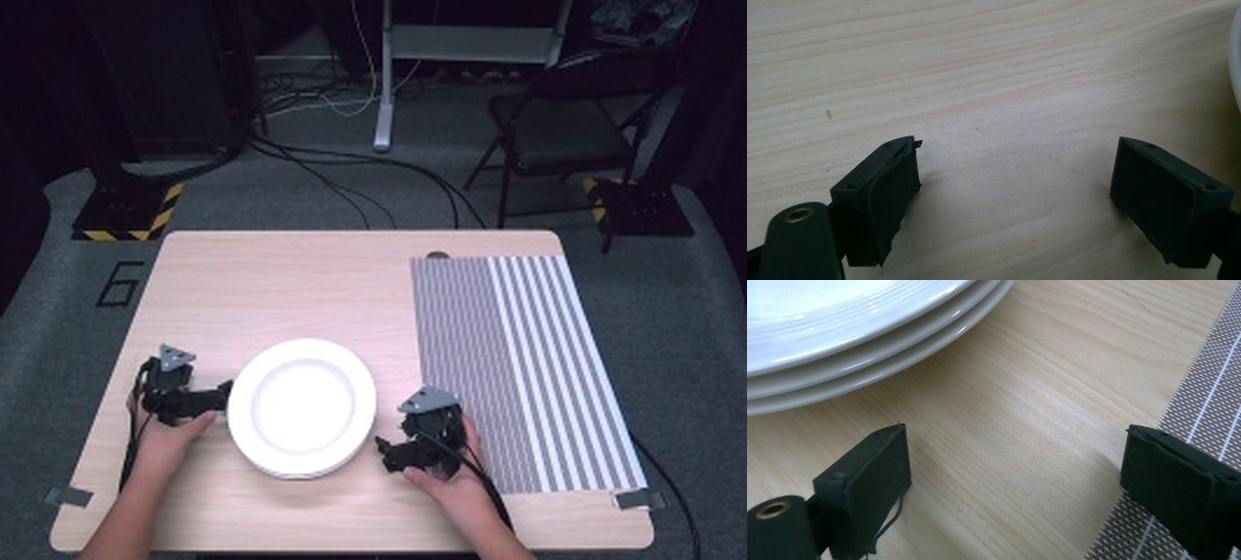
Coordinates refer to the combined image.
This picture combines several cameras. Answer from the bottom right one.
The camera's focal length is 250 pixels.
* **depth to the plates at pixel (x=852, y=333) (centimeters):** 7
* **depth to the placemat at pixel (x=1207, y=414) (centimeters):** 11
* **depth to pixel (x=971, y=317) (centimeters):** 9
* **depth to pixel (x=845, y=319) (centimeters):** 7
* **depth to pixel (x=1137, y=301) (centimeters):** 15
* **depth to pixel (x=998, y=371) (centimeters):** 12
